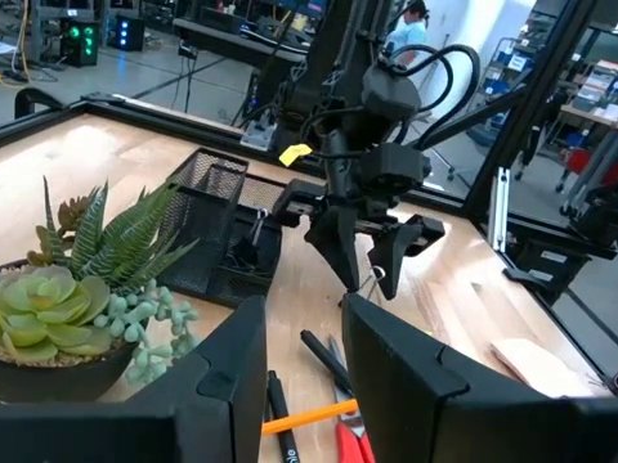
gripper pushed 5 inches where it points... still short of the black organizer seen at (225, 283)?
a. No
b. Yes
b
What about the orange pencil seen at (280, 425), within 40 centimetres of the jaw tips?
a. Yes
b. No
a
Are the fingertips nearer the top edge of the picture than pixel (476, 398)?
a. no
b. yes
b
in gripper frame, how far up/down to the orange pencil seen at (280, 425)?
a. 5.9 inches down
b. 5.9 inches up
a
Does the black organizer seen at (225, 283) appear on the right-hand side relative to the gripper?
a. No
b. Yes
a
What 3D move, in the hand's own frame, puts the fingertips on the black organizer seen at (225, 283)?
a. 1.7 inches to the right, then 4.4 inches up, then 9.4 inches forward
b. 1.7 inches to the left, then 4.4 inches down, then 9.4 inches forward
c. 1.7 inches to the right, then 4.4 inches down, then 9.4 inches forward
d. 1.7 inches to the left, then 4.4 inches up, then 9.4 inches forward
b
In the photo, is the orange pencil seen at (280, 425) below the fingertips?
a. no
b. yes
b
